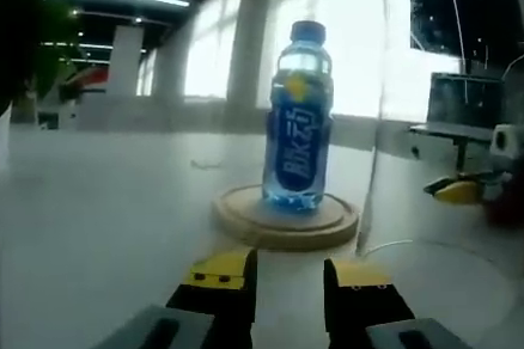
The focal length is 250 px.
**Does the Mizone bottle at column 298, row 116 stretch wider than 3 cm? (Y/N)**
Y

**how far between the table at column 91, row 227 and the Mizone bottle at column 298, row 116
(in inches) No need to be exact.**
Approximately 10 in

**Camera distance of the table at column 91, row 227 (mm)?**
Approximately 181 mm

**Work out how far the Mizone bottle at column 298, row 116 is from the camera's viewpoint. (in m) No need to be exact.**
Approximately 0.25 m

